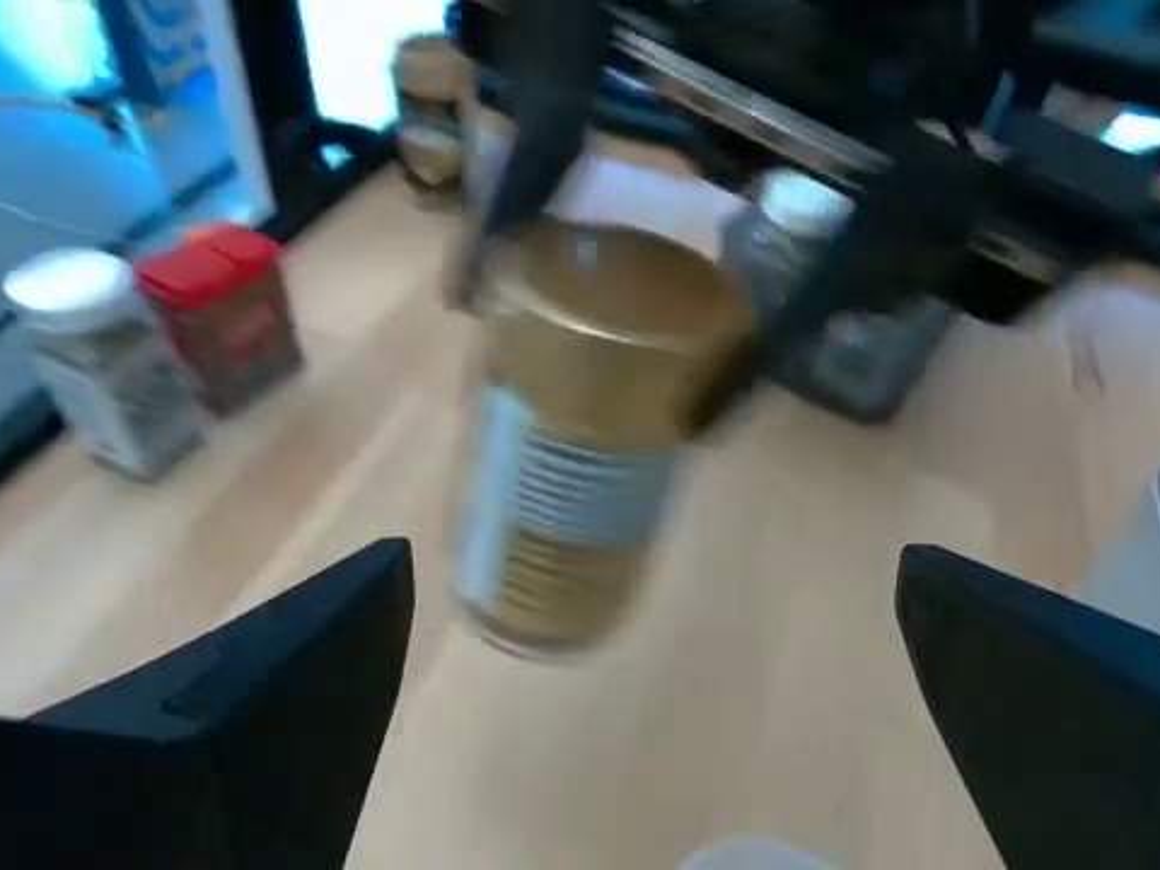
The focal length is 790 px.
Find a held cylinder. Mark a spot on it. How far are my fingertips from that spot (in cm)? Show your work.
Where the fingertips would meet: pixel (638, 579), depth ≈ 11.0 cm
Held cylinder: pixel (581, 436), depth ≈ 16.6 cm
Ahead = object depth - fingertip depth = 16.6 - 11.0 = 5.6 cm
Right of the fingertips ≈ -0.7 cm
Down from the fingertips ≈ -2.0 cm
Total distance = √(ahead² + right² + down²) = √(5.6² + (-0.7)² + (-2.0)²) = 6.0 cm
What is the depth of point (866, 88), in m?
0.179
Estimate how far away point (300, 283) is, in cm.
51.9
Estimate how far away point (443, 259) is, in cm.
54.9
